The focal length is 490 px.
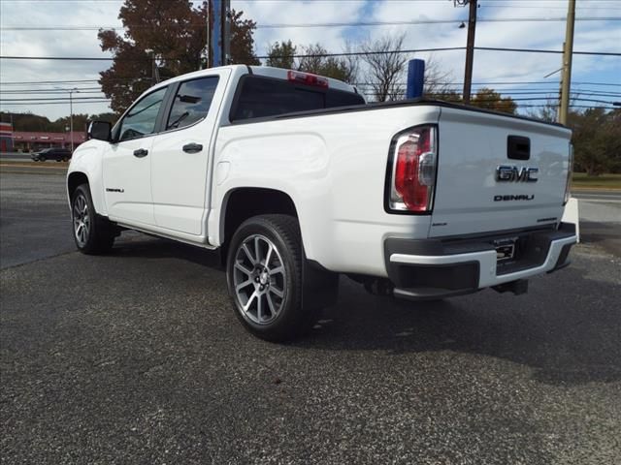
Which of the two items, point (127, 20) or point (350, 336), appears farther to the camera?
point (127, 20)

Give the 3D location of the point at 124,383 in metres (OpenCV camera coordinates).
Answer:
(-1.09, 0.89, 2.89)

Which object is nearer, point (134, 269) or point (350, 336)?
point (350, 336)

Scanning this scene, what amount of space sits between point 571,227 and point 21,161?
5474 centimetres

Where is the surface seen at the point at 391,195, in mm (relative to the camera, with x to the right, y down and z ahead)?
(431, -199, 2625)

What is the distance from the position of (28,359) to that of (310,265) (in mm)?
1925

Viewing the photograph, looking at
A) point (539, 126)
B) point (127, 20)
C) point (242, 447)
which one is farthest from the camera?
point (127, 20)

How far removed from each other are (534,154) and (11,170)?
35.1m

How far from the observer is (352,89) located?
5.09 meters

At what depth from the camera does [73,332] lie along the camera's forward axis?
3.67 metres

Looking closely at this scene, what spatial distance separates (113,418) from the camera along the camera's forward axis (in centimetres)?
252

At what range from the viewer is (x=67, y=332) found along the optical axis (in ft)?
12.0

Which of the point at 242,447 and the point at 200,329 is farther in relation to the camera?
the point at 200,329

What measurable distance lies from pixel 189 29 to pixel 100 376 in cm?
3721

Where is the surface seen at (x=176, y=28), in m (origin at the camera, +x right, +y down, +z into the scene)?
(-9.81, -14.90, 35.97)

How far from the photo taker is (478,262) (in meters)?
2.71

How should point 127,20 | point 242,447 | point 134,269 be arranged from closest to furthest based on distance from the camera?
1. point 242,447
2. point 134,269
3. point 127,20

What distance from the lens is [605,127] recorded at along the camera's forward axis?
4803 cm

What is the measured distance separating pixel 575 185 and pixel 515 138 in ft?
114

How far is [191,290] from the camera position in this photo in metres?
4.86

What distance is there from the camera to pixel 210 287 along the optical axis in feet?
16.3

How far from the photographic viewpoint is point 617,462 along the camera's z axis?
222 cm

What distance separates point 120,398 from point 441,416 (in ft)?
5.69
